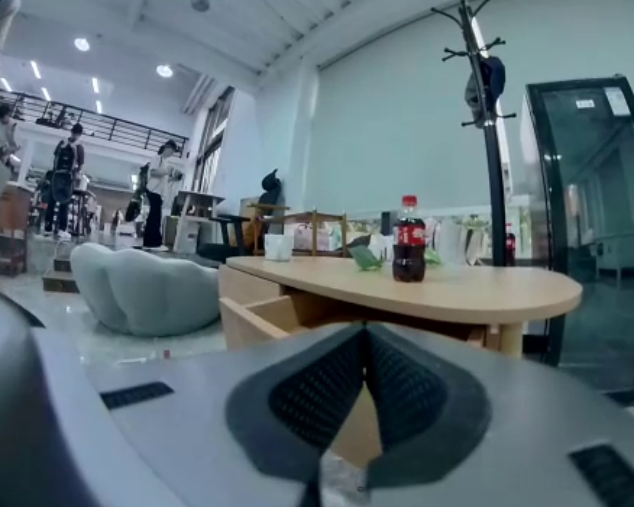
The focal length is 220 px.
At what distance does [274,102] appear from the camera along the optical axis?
7.732ft

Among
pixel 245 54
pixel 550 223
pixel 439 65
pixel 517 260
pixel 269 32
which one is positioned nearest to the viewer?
pixel 550 223

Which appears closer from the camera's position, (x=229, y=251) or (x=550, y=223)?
(x=550, y=223)

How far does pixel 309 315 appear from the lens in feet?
1.549

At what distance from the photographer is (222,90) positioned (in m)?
5.412

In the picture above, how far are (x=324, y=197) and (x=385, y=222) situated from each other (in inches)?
26.38

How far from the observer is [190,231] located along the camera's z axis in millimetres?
2787

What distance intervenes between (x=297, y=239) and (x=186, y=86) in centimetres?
787.3

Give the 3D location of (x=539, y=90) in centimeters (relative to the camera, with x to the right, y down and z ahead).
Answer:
(67.4, -49.3, 33.3)

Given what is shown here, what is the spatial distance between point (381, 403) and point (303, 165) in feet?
7.294

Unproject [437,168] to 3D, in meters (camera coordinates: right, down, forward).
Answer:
(0.757, -0.529, 1.168)

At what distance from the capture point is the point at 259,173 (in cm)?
244.1

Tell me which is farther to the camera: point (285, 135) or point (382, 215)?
point (285, 135)

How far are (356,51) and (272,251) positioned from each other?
7.504 feet

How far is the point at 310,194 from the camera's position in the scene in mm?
2072

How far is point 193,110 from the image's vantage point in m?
6.629

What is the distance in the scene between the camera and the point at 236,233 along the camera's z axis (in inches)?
65.37

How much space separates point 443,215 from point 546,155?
2.660ft

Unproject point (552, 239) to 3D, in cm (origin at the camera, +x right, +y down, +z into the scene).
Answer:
(63.6, -0.7, 38.8)

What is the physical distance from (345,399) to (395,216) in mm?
1452

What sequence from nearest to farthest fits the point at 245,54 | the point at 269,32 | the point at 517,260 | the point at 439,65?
1. the point at 517,260
2. the point at 439,65
3. the point at 269,32
4. the point at 245,54

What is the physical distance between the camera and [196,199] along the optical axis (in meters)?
2.665

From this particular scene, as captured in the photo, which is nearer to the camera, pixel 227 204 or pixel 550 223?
pixel 550 223
